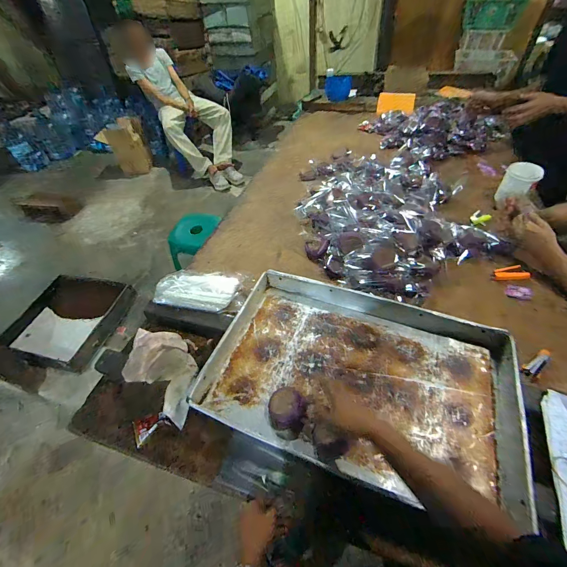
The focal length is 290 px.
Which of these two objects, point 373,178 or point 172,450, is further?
point 373,178

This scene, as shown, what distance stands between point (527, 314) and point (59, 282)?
2.22 metres

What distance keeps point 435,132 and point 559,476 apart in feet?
4.70

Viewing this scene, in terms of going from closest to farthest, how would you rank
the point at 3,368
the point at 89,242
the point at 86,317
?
1. the point at 3,368
2. the point at 86,317
3. the point at 89,242

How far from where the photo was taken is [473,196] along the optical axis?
118.3 cm

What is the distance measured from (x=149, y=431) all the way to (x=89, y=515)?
92.0 centimetres

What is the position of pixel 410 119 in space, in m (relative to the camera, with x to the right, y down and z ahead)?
(0.661, -0.855, 1.530)

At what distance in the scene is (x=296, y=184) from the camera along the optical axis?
1.30 meters

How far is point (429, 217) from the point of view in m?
1.00

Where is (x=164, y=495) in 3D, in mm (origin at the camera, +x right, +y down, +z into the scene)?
(-473, 845, 1169)

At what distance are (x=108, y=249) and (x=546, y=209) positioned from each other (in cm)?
246.6

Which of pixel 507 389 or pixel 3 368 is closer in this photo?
pixel 507 389

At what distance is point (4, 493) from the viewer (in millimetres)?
1249

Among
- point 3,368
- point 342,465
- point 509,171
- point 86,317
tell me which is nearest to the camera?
point 342,465

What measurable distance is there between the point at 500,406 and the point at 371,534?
0.36 metres

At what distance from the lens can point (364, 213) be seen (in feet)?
3.46

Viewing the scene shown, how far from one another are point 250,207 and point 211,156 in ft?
5.22

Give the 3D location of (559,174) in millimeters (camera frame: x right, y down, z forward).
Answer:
(1245, -493, 1323)

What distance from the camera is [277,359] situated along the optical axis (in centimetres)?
71.6

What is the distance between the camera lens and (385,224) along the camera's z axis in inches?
39.12

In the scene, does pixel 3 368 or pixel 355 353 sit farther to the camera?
pixel 3 368

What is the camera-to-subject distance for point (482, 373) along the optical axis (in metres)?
0.67

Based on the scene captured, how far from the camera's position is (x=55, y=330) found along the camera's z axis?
63.17 inches
